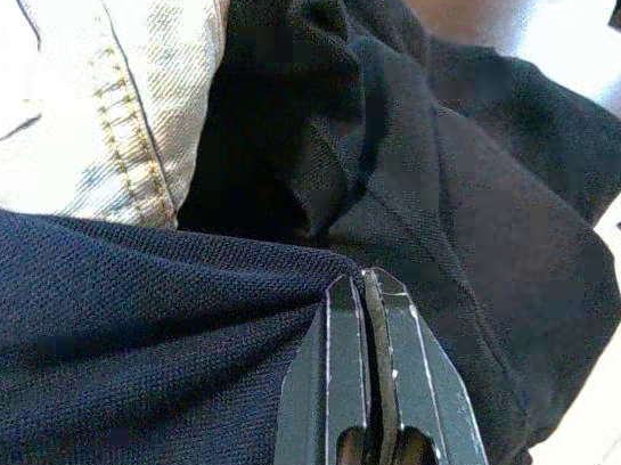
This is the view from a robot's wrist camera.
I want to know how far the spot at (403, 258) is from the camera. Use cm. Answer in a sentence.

From the lens, the spot at (403, 258) is about 12.8 cm away.

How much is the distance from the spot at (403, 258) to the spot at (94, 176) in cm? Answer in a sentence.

The Euclidean distance from the spot at (403, 258) to the spot at (94, 176) measures 7.9 cm.

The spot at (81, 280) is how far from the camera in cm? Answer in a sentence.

Along the camera's viewing axis, the spot at (81, 280) is 8.7 cm out.

